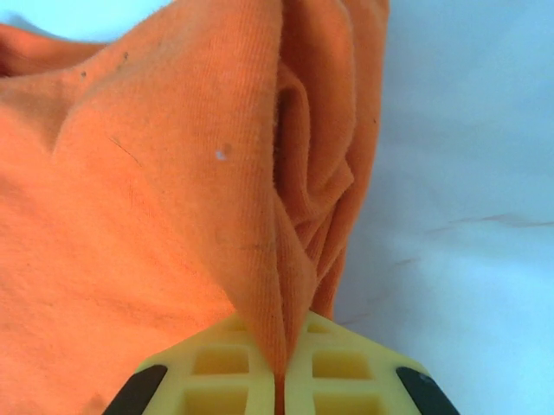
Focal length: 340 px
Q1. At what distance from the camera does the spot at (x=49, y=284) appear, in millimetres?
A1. Looking through the camera, the spot at (x=49, y=284) is about 157 millimetres away.

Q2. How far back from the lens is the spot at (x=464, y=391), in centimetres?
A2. The distance between the lens and the spot at (x=464, y=391) is 13.0 centimetres.

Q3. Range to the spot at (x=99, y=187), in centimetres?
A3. From the viewpoint of this photo, the spot at (x=99, y=187) is 13.3 centimetres away.

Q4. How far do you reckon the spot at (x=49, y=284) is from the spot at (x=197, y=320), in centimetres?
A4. The real-world distance between the spot at (x=49, y=284) and the spot at (x=197, y=320) is approximately 8.2 centimetres.

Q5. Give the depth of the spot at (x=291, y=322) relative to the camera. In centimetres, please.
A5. The spot at (x=291, y=322) appears at a camera distance of 7.4 centimetres.

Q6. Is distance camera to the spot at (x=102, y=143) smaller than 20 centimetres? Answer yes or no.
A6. Yes.

